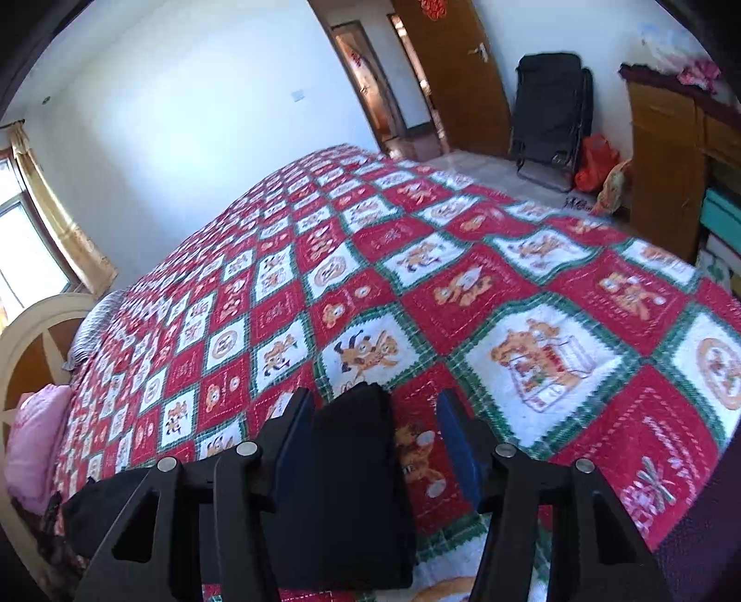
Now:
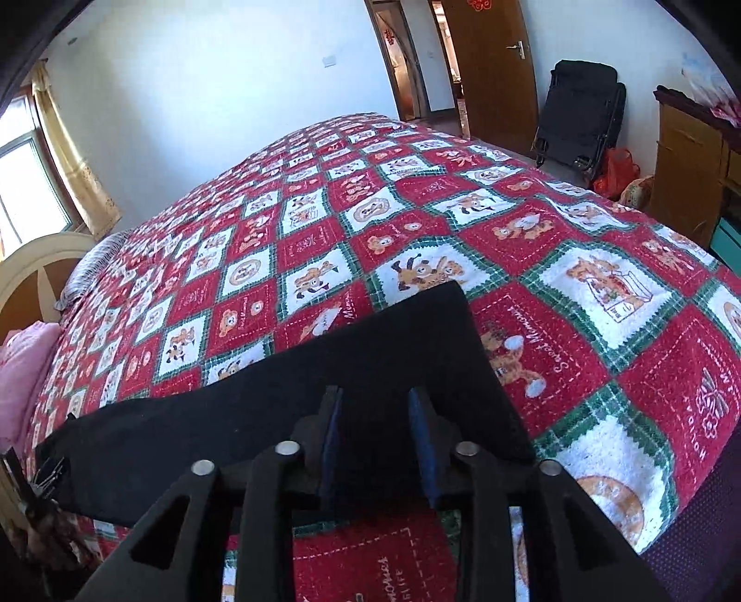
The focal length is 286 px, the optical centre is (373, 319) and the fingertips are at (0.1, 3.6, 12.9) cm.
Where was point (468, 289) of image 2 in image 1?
[397, 373]
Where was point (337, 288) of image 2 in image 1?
[295, 367]
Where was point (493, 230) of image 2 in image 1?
[434, 292]
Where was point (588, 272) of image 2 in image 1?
[515, 350]
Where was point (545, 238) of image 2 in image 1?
[480, 303]
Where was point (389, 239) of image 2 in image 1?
[341, 308]
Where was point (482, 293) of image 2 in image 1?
[409, 378]
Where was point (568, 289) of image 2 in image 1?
[488, 376]
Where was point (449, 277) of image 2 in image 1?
[385, 357]
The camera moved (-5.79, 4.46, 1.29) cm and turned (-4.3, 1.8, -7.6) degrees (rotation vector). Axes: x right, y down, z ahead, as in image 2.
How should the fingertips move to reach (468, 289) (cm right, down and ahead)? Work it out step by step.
Same point in image 1: (397, 373)
Lens distortion: small
Without the rotation = (397, 373) rotated by (4.3, -1.8, 7.6) degrees = (382, 353)
Parallax in x = 382 − 468 = -86 px
Pixels from centre = 382 − 373 = 9 px
Depth = (focal length × move right − pixels from centre × move ahead) ÷ parallax = (286 × (-5.79) − 9 × 1.29) ÷ (-86) = (-1655.94 − 11.61) ÷ (-86) = -1667.55 ÷ (-86) = 19.4 cm
Right of the camera ≈ 6.7 cm
Down from the camera ≈ -2.1 cm
Offset = (right, down, depth) − fingertips = (6.7, -2.1, 19.4) − (0.1, 3.6, 12.9) = (6.6, -5.7, 6.5) cm
Would closing now pinch that exact spot? no
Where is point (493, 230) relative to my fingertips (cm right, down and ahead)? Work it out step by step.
Same point in image 1: (434, 292)
Lens distortion: too large to triangulate
Depth by eye ≈ 22.8 cm
Right of the camera ≈ 10.6 cm
Down from the camera ≈ -7.8 cm
Offset = (right, down, depth) − fingertips = (10.6, -7.8, 22.8) − (0.1, 3.6, 12.9) = (10.5, -11.4, 9.9) cm
Would closing now pinch that exact spot? no
